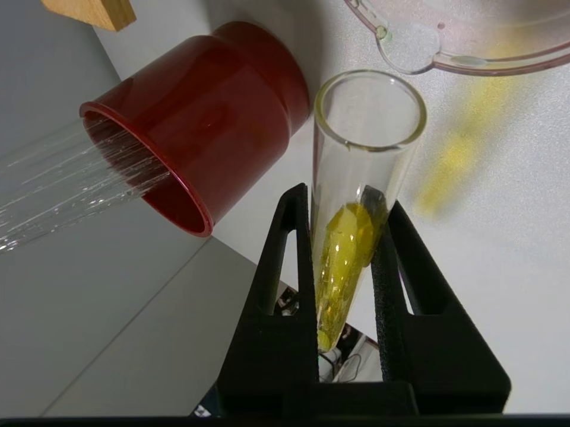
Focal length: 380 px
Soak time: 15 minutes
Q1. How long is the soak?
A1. 15 minutes

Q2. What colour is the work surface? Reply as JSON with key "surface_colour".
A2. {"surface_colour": "white"}

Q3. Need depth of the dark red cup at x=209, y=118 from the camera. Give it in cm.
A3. around 16.7 cm

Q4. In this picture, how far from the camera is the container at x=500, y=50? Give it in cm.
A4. around 12.8 cm

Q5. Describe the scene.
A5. A black gripper holds a clear glass tube with something yellow inside over a pale surface. A dark red cup with clear, thin rods sticking out of it is nearby. Part of a clear round dish and a piece of something wooden show at the top edge.

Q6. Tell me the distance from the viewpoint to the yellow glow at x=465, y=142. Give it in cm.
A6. around 16.7 cm

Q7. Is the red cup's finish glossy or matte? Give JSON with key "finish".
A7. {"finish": "glossy"}

